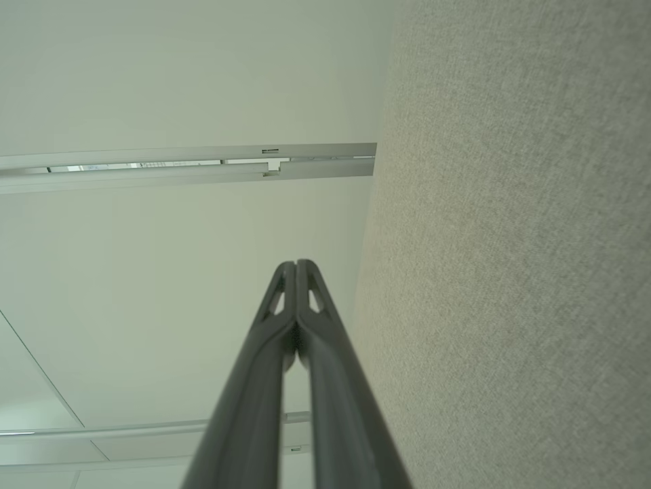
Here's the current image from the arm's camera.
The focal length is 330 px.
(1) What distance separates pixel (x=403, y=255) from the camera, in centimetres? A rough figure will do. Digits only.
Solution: 32
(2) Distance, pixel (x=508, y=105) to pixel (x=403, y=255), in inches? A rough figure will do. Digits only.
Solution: 6
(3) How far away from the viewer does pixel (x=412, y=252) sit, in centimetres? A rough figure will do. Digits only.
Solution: 30
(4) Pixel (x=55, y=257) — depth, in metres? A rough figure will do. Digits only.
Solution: 0.67
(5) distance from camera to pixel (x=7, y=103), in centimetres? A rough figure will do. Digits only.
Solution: 51
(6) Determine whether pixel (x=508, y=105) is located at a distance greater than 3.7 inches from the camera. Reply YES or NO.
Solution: YES
